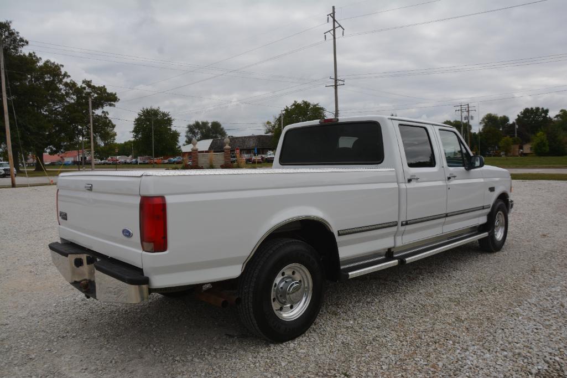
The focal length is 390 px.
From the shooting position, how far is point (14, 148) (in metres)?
41.1

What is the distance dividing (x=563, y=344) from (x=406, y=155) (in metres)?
2.26

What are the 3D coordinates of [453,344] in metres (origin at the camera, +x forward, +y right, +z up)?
(3.23, 1.39, -1.27)

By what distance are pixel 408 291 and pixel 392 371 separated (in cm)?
184

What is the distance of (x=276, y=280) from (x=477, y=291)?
2639 millimetres

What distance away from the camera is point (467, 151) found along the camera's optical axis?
5645mm

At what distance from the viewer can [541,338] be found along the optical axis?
10.9 ft

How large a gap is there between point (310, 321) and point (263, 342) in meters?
0.43

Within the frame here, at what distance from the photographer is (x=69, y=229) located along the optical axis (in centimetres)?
359

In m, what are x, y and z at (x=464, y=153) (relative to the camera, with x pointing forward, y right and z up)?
(5.58, 2.57, 0.50)

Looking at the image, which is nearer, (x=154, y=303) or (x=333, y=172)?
(x=333, y=172)

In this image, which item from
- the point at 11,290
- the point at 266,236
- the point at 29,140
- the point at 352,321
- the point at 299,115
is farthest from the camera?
the point at 299,115

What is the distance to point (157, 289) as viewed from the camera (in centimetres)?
281

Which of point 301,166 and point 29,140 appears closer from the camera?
point 301,166

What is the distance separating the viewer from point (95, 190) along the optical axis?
3.11 meters

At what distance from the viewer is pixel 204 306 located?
4.22m

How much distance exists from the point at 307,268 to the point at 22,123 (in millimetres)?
46168

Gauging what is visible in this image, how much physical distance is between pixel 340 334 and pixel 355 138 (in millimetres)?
2240

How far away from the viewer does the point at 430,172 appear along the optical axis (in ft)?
15.4

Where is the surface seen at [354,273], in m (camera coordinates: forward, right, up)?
(3.64, 0.65, -0.78)

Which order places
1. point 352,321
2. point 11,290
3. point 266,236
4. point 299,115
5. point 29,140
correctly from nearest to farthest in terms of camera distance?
point 266,236
point 352,321
point 11,290
point 29,140
point 299,115

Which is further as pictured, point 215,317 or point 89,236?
point 215,317

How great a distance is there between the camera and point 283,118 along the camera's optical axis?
73875 millimetres
